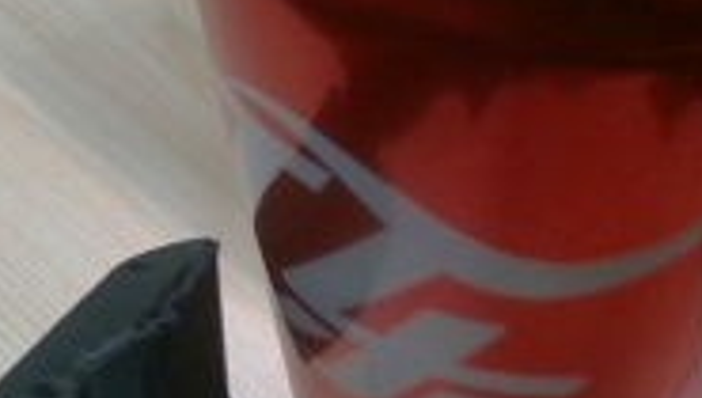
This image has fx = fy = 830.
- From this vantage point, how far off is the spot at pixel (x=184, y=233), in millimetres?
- About 217 mm
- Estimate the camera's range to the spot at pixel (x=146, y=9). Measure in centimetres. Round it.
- About 28 cm
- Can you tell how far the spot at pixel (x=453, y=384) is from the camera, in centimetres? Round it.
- About 7 cm
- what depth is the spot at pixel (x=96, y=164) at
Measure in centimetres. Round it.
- About 24 cm
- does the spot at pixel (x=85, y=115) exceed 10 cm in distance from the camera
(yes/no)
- Yes
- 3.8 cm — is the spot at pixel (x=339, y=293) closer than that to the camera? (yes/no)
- No
